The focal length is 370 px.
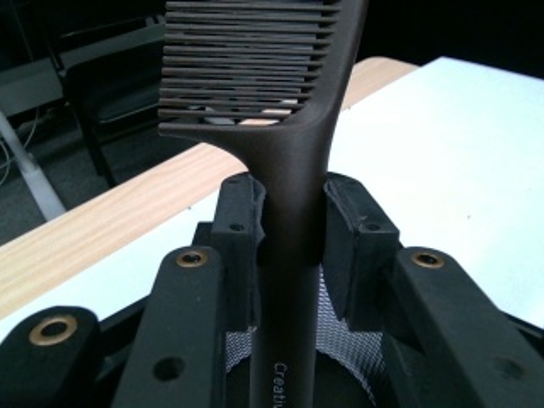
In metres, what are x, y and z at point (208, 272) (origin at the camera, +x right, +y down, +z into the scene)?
(-0.012, 0.013, 0.069)

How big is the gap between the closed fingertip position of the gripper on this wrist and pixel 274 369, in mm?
49

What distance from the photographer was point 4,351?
5.5 centimetres

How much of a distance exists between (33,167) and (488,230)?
60.75 inches

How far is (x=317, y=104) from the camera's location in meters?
0.100

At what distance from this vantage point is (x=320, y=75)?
10.0cm

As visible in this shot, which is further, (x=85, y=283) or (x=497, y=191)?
(x=497, y=191)

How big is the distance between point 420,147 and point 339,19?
26.6 centimetres

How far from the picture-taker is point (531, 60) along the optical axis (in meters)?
0.948

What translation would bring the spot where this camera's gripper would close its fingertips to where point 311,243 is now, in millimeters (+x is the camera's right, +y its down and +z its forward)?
(4, 9, -7)

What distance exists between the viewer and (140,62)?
1.085 meters

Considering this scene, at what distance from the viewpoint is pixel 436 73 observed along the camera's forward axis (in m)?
0.446

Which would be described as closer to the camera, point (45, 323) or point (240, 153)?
point (45, 323)

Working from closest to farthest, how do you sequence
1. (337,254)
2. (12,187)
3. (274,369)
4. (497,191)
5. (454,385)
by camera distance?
(454,385) → (337,254) → (274,369) → (497,191) → (12,187)

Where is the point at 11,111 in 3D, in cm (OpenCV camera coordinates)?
(-90.9, -32.2, 125.4)

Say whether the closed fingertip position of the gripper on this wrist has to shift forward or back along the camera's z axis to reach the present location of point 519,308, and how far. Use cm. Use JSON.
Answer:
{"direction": "forward", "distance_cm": 10.5}

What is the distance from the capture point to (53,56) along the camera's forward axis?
82.5cm

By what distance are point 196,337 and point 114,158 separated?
1555 mm

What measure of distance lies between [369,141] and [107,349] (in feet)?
1.038

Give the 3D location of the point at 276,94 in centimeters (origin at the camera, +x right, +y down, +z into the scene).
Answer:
(0.1, -3.0, 10.1)

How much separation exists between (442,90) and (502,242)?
222 millimetres

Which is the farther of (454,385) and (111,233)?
(111,233)

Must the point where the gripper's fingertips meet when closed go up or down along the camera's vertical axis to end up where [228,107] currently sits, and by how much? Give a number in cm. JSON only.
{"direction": "up", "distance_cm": 2.9}

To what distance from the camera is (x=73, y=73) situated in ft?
3.426

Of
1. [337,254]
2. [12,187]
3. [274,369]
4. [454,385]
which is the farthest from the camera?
[12,187]

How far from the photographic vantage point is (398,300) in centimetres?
7.4

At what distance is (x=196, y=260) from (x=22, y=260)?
276mm
